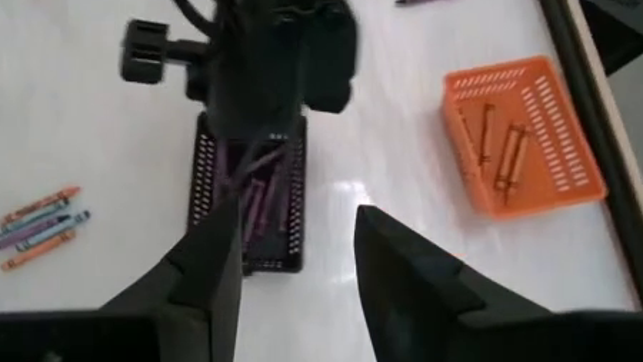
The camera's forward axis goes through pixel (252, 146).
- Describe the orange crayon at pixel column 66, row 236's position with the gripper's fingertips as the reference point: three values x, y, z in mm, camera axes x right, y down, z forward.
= (-212, 80, 385)
